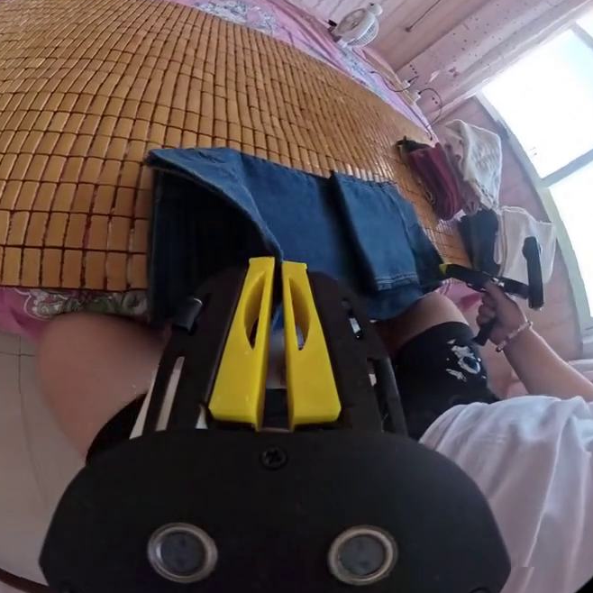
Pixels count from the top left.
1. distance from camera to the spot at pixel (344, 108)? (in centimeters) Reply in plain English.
Along the camera's viewing axis, the spot at pixel (344, 108) is 57.5 centimeters out.
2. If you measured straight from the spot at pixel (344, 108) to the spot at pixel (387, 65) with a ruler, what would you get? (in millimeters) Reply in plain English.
The direct distance between the spot at pixel (344, 108) and the spot at pixel (387, 65) works out to 1319 millimeters.
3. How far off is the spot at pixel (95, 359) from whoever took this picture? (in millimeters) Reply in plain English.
In this image, the depth of the spot at pixel (95, 359) is roughly 205 millimeters.
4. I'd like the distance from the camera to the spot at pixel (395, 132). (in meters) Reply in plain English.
In this image, the depth of the spot at pixel (395, 132) is roughly 0.739 meters.
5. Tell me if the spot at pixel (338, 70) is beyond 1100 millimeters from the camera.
no
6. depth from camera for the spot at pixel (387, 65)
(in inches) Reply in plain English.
The z-distance from the camera to the spot at pixel (387, 65) is 47.5 inches.
